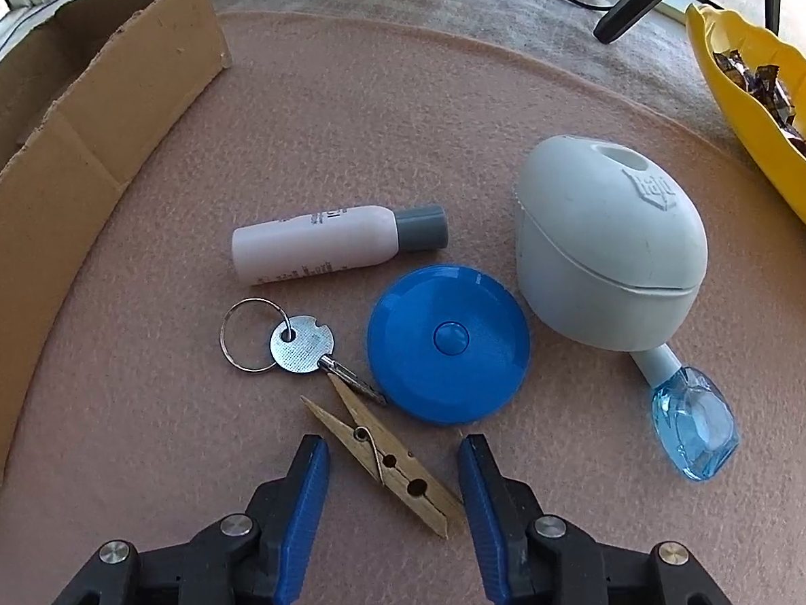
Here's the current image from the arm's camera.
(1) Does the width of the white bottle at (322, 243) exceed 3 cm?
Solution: Nope
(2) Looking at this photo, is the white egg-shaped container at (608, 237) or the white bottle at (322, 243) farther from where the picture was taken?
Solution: That's the white bottle.
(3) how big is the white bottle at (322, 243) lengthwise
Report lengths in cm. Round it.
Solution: Looks like 7 cm.
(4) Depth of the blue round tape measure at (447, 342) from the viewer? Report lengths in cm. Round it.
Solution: Maybe 12 cm.
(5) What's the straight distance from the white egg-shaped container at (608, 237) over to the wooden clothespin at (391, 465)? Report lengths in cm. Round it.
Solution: Around 9 cm.
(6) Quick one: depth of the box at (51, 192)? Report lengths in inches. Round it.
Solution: That's 4 in.
